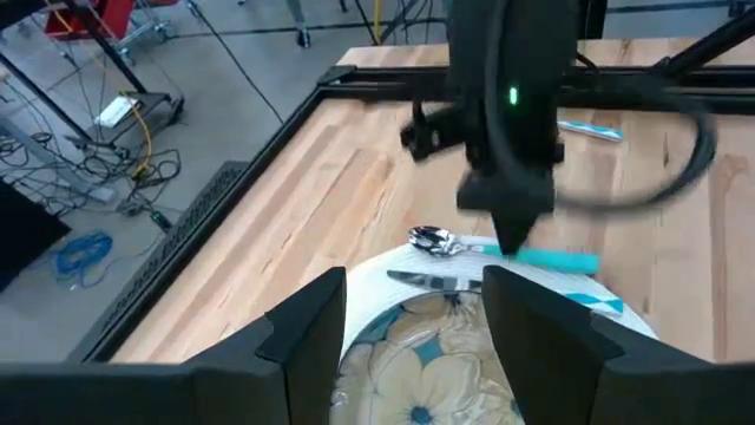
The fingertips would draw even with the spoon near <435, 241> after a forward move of 297 millimetres.
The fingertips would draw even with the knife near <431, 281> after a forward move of 266 millimetres.
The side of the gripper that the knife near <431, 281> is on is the right.
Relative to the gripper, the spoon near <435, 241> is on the right.
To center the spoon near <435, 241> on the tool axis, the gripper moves 50 millimetres right and 117 millimetres down.
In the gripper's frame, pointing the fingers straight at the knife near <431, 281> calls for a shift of 43 millimetres right and 151 millimetres down.
